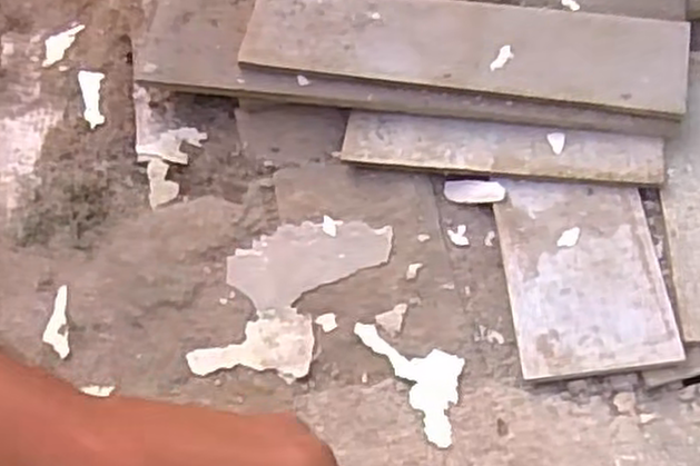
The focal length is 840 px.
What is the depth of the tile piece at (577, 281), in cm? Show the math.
Edge pixels: (568, 183), (603, 375)
Physical size ≈ 11.2 cm
Size in the image = √((603 − 568)² + (375 − 183)²) = 195 px
Depth = focal length × physical size / size in the image = 840 × 11.2 / 195 = 48.2 cm
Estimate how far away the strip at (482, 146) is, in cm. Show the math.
Edge pixels: (342, 138), (665, 164)
Physical size ≈ 20.0 cm
Size in the image = √((665 − 342)² + (164 − 138)²) = 324 px
Depth = focal length × physical size / size in the image = 840 × 20.0 / 324 = 51.9 cm
